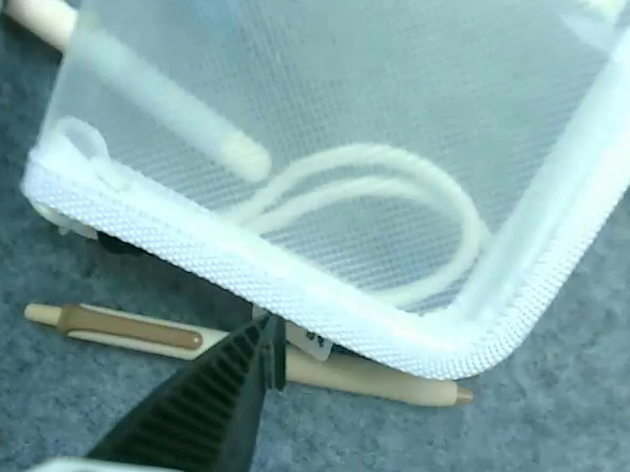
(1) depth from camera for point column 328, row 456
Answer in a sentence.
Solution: The estimated depth of point column 328, row 456 from the camera is 16.5 centimetres.
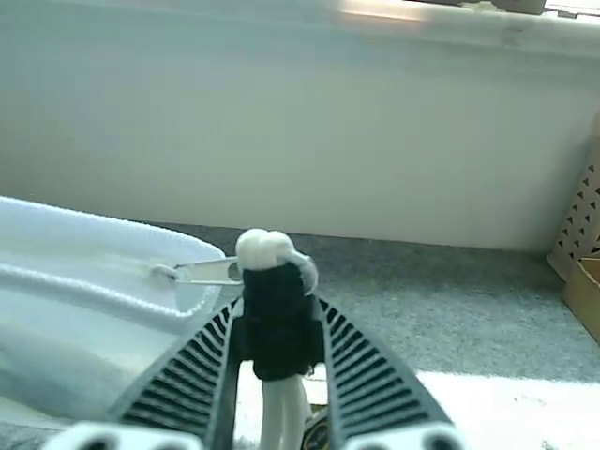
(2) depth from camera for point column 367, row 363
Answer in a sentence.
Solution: The estimated depth of point column 367, row 363 from the camera is 9.6 centimetres.
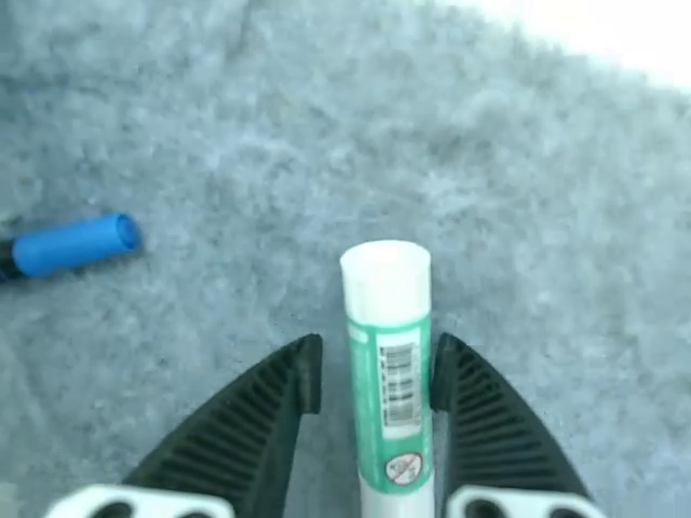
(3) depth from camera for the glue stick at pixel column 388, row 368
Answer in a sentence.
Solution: The estimated depth of the glue stick at pixel column 388, row 368 from the camera is 10.5 centimetres.
